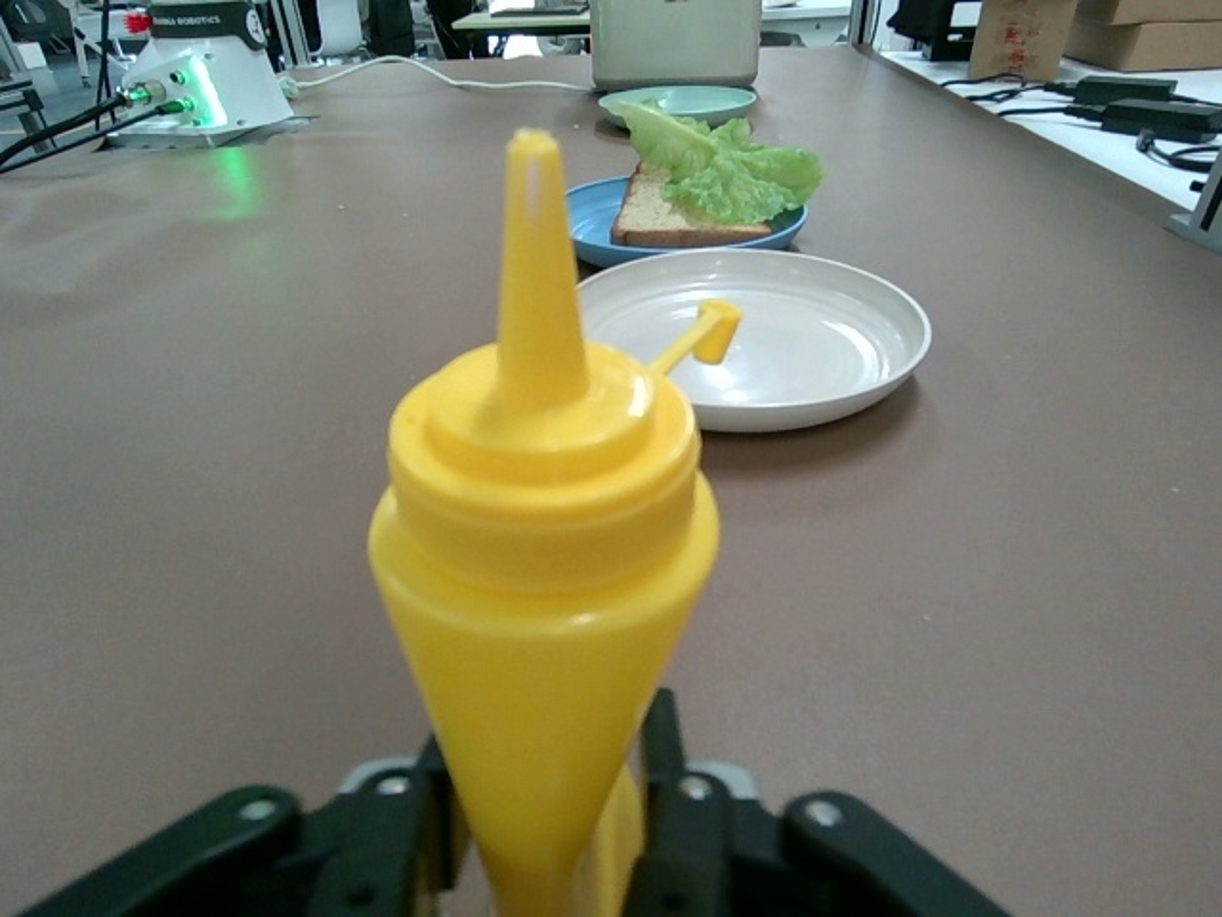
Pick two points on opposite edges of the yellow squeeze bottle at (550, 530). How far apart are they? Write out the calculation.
True size ≈ 3.8 cm
Endpoints: (389, 489), (709, 572)
Size in pixels = √((709 − 389)² + (572 − 489)²) = 331 px
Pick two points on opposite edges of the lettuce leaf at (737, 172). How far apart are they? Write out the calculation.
True size ≈ 15.7 cm
Endpoints: (625, 121), (804, 203)
Size in pixels = √((804 − 625)² + (203 − 121)²) = 197 px
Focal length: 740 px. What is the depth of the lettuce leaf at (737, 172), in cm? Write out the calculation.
Distance from the camera = focal length × true size / size in pixels = 740 × 15.7 / 197 = 59.0 cm
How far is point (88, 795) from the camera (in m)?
0.207
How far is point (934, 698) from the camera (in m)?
0.225
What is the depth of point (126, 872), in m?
0.096
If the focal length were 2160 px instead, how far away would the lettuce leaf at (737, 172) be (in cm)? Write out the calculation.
Distance from the camera = focal length × true size / size in pixels = 2160 × 15.7 / 197 = 172.1 cm
